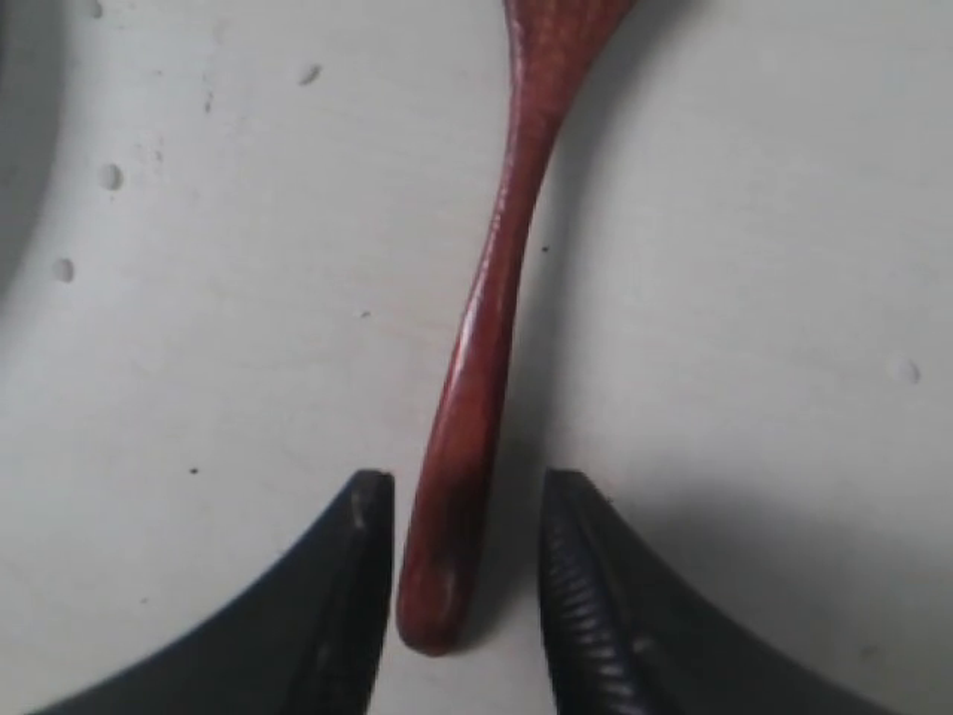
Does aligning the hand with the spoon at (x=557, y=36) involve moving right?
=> yes
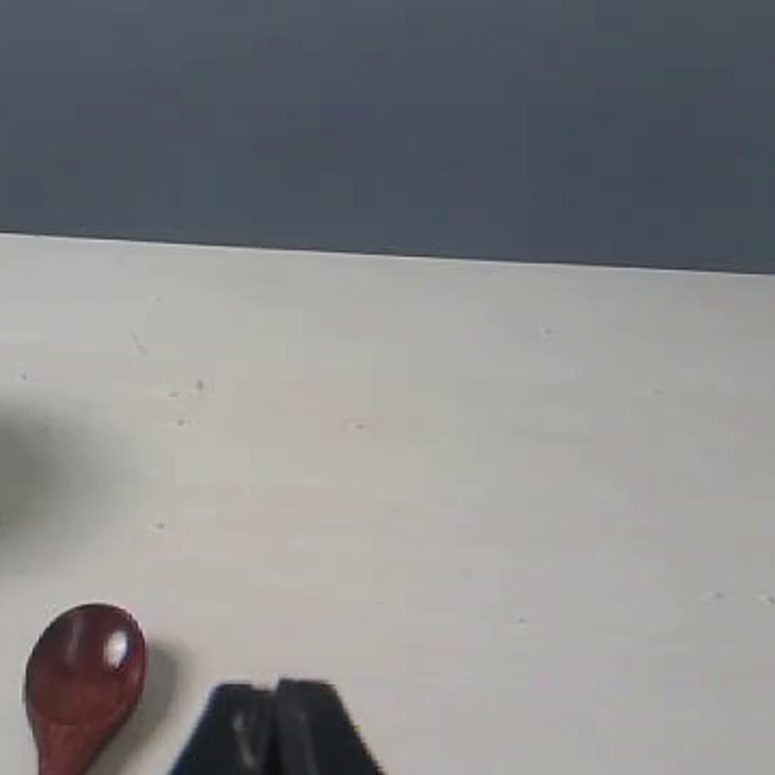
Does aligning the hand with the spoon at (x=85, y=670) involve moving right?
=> no
